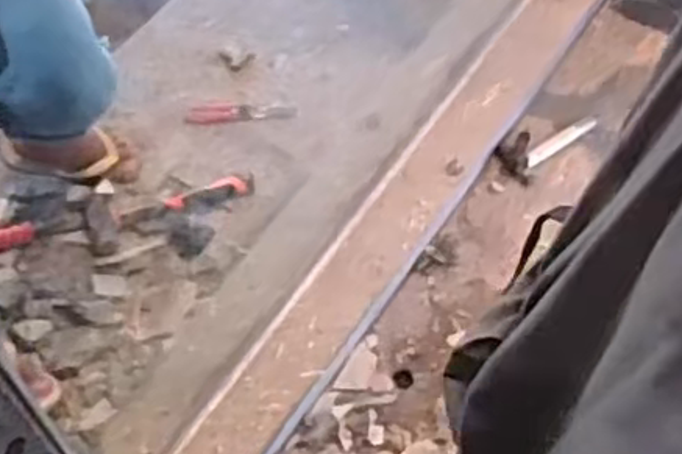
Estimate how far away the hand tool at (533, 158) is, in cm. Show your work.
Opposite edges: (506, 177), (592, 116)
Real size parallel to the image plane ≈ 18.9 cm
Size in pixels = √((592 - 506)² + (177 - 116)²) = 105 px
Focal length ≈ 950 px
Depth = focal length · real size / size in pixels = 950 · 18.9 / 105 = 171.0 cm
